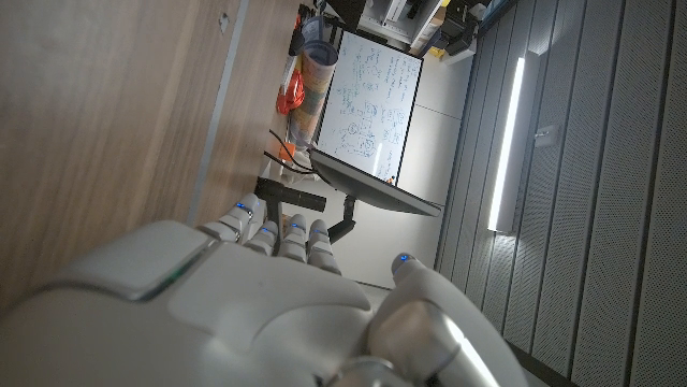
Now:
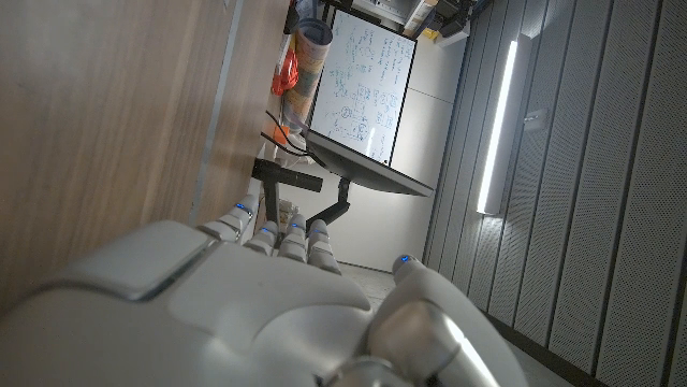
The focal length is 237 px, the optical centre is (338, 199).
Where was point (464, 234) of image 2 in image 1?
[475, 254]
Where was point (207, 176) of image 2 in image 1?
[202, 200]
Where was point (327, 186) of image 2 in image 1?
[331, 205]
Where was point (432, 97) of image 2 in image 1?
[439, 113]
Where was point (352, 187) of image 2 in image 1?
[358, 205]
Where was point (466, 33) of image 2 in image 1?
[472, 51]
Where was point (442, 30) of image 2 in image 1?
[448, 48]
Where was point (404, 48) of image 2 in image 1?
[410, 67]
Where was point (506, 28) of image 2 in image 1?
[512, 45]
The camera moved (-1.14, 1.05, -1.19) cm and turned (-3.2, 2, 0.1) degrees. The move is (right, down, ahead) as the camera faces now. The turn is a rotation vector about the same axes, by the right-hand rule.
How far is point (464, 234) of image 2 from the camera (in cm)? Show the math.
In image 1: (475, 254)
Lens distortion: small
Without the rotation = (475, 254) rotated by (3.2, -2, -0.1) degrees = (463, 239)
Shift in y = 239 - 234 = 5 px, too small to triangulate
Depth by eye ≈ 198.5 cm
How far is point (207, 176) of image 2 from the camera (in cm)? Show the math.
In image 1: (202, 200)
Lens distortion: small
Without the rotation = (202, 200) rotated by (3.2, -2, -0.1) degrees = (191, 187)
Shift in x = 191 - 207 = -16 px
Pixels from centre = 191 - 338 = -147 px
Depth = (focal length · move right - pixels from centre · move ahead) / shift = (237 · (-1.14) - (-147) · (-1.19)) / (-16) = (-270.18 - 174.93) / (-16) = -445.11 / (-16) = 27.8 cm
